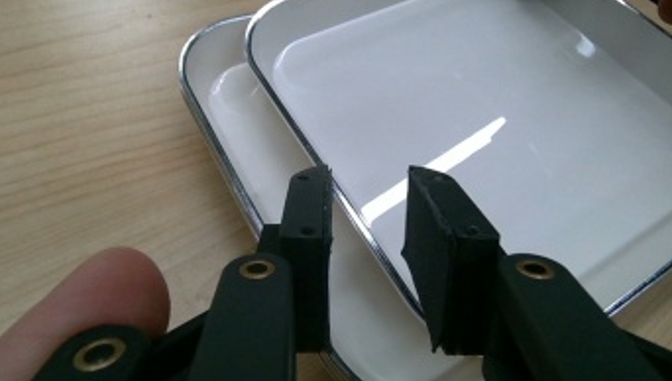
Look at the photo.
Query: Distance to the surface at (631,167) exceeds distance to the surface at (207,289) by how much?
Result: 3.8 cm
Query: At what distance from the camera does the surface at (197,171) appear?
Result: 15.1 cm
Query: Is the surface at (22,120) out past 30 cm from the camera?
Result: No
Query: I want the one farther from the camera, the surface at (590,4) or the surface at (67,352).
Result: The surface at (590,4)
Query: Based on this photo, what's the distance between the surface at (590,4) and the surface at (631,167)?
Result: 7.7 cm
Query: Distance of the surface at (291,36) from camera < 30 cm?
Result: Yes
